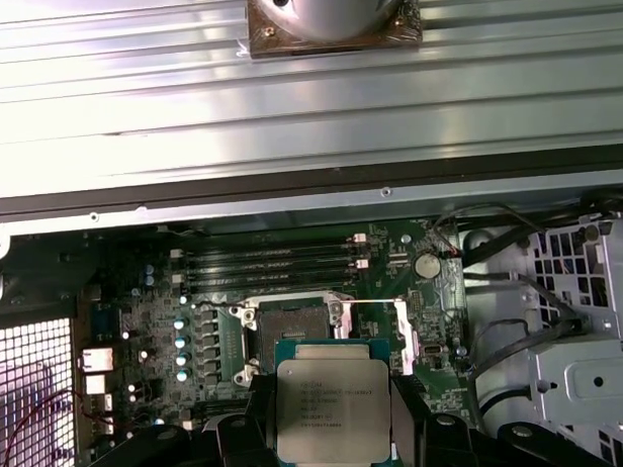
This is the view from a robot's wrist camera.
- true distance the spot at 96,356 to the coin battery at 426,264: 10.5in
- distance from camera to the cpu cover at 406,337: 12.7in
- the spot at 258,437 camera depth: 3.7in
- the coin battery at 426,264 z-depth: 12.8in
- the spot at 96,356 camera range: 11.7in
- measured depth of the spot at 127,75: 14.6in
- camera range to the spot at 334,289: 12.9in
- the spot at 370,34 depth estimate: 14.1in
